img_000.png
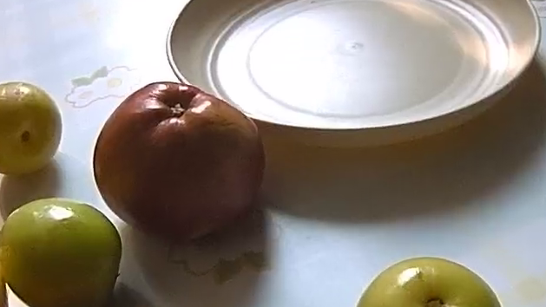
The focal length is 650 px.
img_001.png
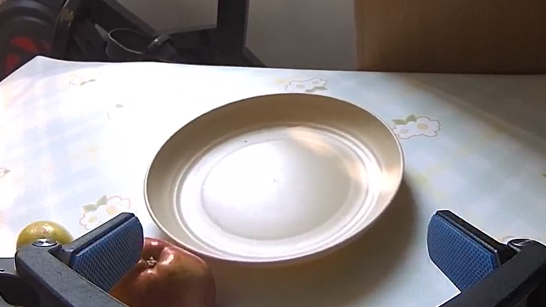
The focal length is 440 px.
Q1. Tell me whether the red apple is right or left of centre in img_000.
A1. Left

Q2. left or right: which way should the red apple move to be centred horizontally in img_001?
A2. Right

